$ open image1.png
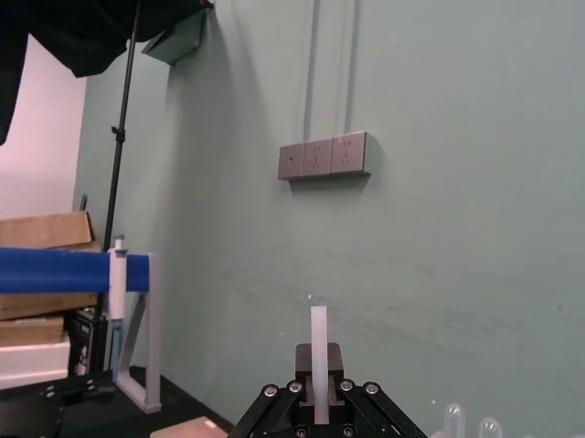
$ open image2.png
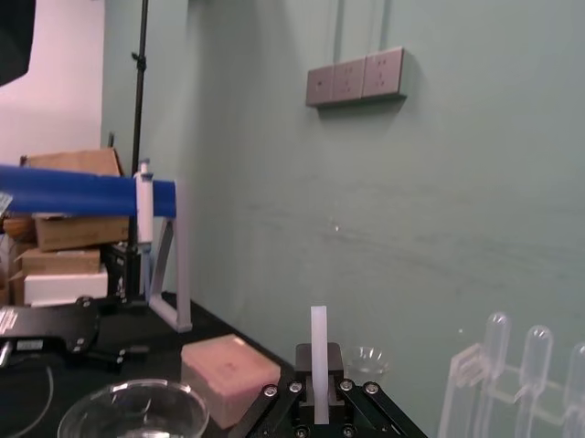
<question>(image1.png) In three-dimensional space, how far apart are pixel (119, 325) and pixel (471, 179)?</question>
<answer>Around 0.665 m.</answer>
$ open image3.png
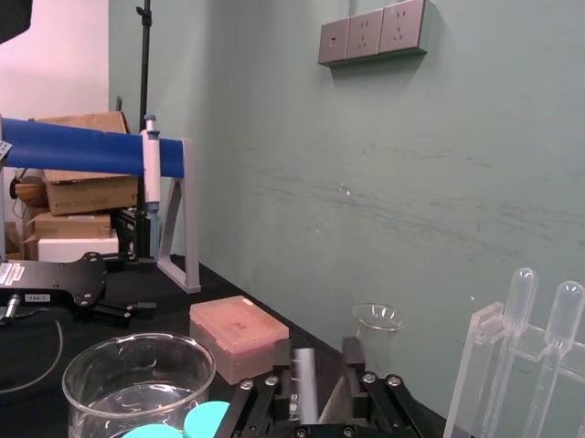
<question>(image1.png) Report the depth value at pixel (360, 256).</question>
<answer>0.789 m, roughly.</answer>
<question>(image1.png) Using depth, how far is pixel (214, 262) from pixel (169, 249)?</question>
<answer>About 0.317 m apart.</answer>
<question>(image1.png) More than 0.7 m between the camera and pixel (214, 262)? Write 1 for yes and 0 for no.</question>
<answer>1</answer>
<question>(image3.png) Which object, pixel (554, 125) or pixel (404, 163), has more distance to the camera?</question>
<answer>The farther one is pixel (404, 163).</answer>
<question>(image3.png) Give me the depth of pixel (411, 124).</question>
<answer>Its depth is about 0.710 m.</answer>
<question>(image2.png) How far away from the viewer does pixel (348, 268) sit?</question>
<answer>I'd estimate 0.837 m.</answer>
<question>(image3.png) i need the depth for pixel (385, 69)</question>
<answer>It's roughly 0.750 m from the lens.</answer>
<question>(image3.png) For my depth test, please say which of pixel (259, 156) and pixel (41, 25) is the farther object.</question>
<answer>Pixel (41, 25) is further away.</answer>
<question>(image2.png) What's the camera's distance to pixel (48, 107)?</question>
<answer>Roughly 2.262 m.</answer>
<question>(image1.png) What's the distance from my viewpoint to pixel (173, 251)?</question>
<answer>Pixel (173, 251) sits about 1.366 m away.</answer>
